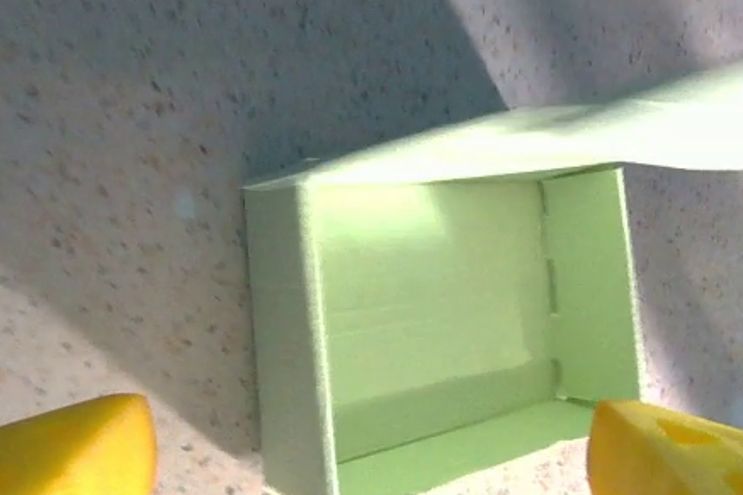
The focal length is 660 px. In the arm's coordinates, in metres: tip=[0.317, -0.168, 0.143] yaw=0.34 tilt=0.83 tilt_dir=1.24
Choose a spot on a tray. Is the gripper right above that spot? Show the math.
Tray: at (429, 313)
Going straight down, the gripper lands at: (129, 355)
Offset right in the image ≈ 0.114 m
Offset up in the image ≈ 0.011 m
Image right, in the arm's axes = (cos(yaw), sin(yaw)) = (cos(0.34), sin(0.34)) = (0.943, 0.333)
Image up, in the arm's axes = (-sin(yaw), cos(yaw)) = (-0.333, 0.943)
Move = offset right * image right + offset up * image up = 0.114 * (0.943, 0.333) + 0.011 * (-0.333, 0.943) = (0.104, 0.048) m
Goal = tip + move = (0.317, -0.168) + (0.104, 0.048) = (0.421, -0.120) m
Distance to move = sqrt(0.104^2 + 0.048^2) = 0.115 m
Lined up (within 0.02 m)? 0.115 >= 0.02, so no
